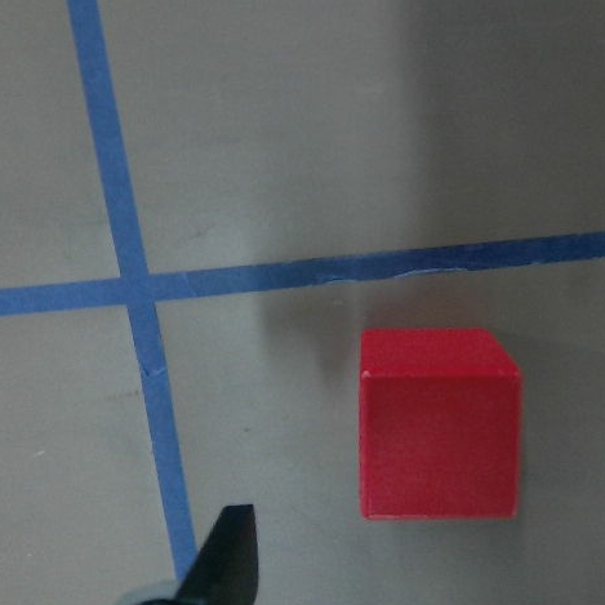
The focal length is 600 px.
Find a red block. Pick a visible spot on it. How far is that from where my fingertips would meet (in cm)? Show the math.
Where the fingertips would meet: pixel (434, 514), depth ≈ 16.0 cm
Red block: pixel (440, 391), depth ≈ 17.6 cm
Forward = object depth − fingertip depth = 17.6 − 16.0 = 1.6 cm
Right of the fingertips ≈ 0.3 cm
Down from the fingertips ≈ -3.1 cm
Total distance = √(forward² + right² + down²) = √(1.6² + 0.3² + (-3.1)²) = 3.5 cm
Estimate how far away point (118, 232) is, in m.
0.211
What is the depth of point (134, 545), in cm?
23.5
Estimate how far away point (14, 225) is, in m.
0.208
